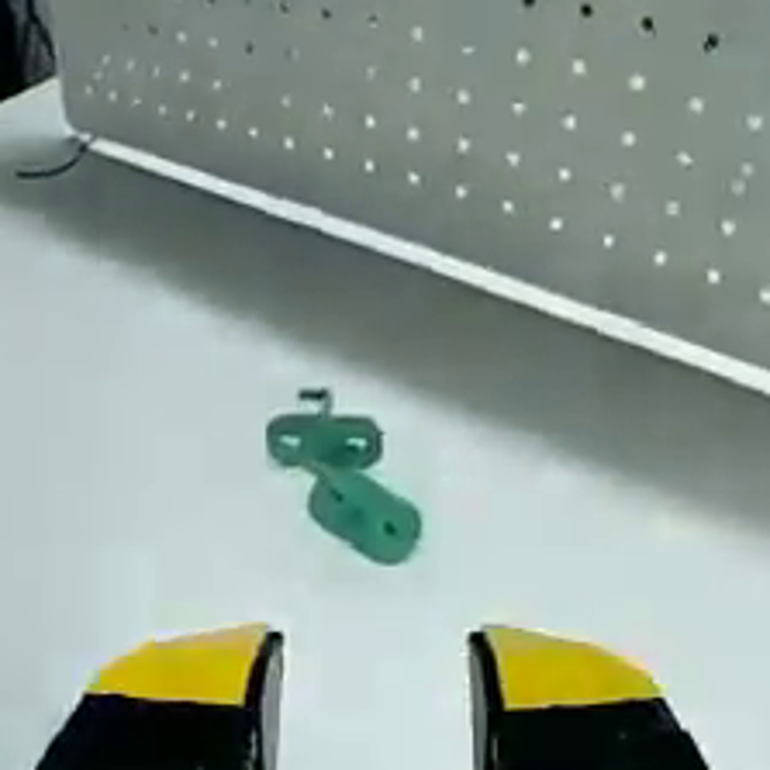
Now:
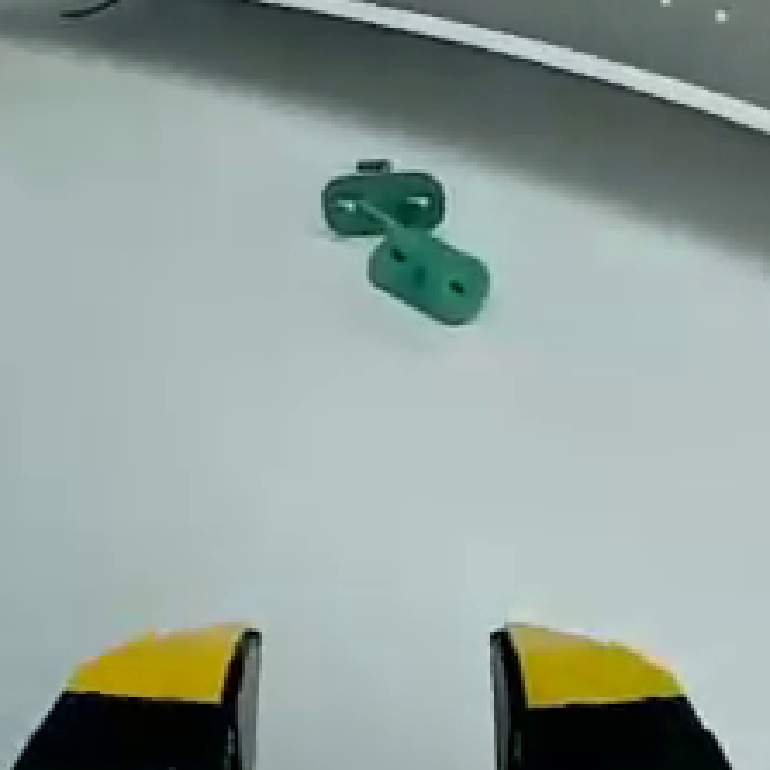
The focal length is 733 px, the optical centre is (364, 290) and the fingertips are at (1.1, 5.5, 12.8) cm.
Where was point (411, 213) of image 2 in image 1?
[350, 454]
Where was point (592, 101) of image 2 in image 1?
[527, 336]
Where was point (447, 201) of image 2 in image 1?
[384, 443]
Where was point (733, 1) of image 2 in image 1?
[673, 245]
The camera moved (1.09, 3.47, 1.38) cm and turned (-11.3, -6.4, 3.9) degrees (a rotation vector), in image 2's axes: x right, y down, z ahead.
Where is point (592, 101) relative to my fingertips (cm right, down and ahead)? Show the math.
In image 1: (527, 336)
Lens distortion: too large to triangulate
Estimated depth ≈ 31.9 cm
Right of the camera ≈ 10.5 cm
Down from the camera ≈ -8.7 cm
Offset = (right, down, depth) - fingertips = (10.5, -8.7, 31.9) - (1.1, 5.5, 12.8) = (9.4, -14.2, 19.1) cm
Would the fingertips close on that exact spot? no
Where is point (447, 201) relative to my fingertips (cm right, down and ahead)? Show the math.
In image 1: (384, 443)
Lens distortion: small
Without the rotation = (384, 443) rotated by (11.3, 6.4, -3.9) degrees = (471, 293)
Parallax in y = 293 - 201 = 92 px
Pixels from centre = 293 - 290 = 3 px
Depth = (focal length * move down - pixels from centre * move ahead) / parallax = (733 * 3.47 - 3 * 1.38) / 92 = (2543.51 - 4.14) / 92 = 2539.37 / 92 = 27.6 cm
Right of the camera = (x - centre x) * depth / focal length = (447 - 364) * 27.6 / 733 = 3.1 cm
Down from the camera = (y - centre y) * depth / focal length = (201 - 290) * 27.6 / 733 = -3.4 cm
Offset = (right, down, depth) - fingertips = (3.1, -3.4, 27.6) - (1.1, 5.5, 12.8) = (2.0, -8.9, 14.8) cm
Would the fingertips close on that exact spot? no
